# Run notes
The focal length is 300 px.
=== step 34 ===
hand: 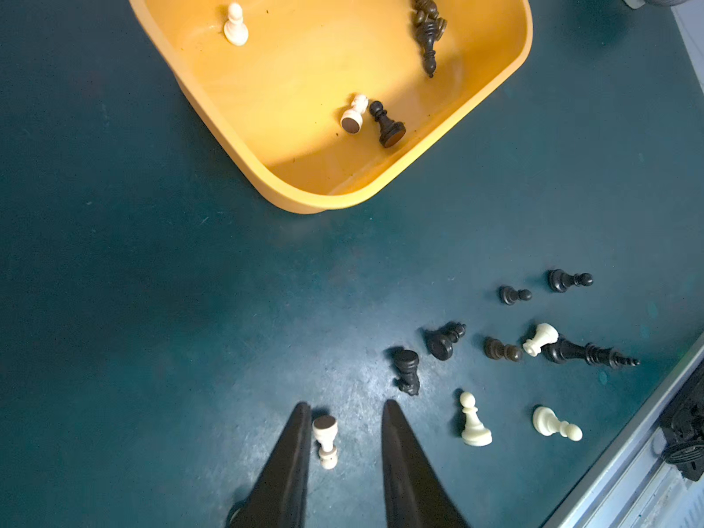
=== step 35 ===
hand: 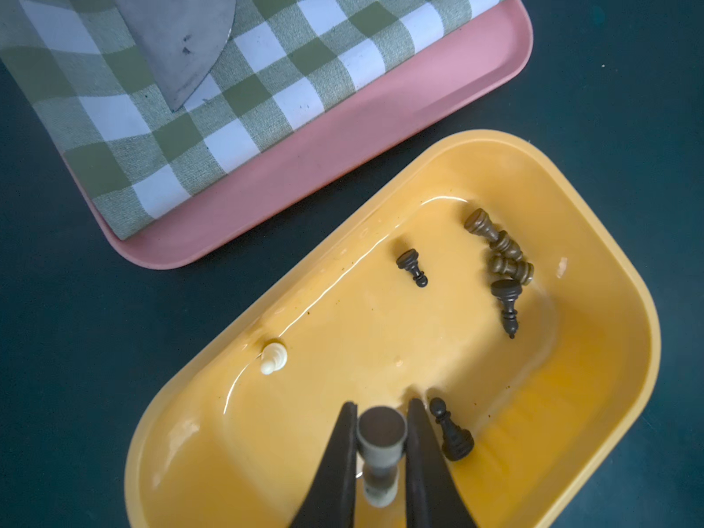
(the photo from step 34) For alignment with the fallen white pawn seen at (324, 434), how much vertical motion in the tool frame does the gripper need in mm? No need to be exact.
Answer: 88 down
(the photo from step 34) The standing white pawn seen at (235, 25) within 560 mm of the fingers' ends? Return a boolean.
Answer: True
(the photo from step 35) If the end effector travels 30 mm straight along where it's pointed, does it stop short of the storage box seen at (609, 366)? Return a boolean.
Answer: True
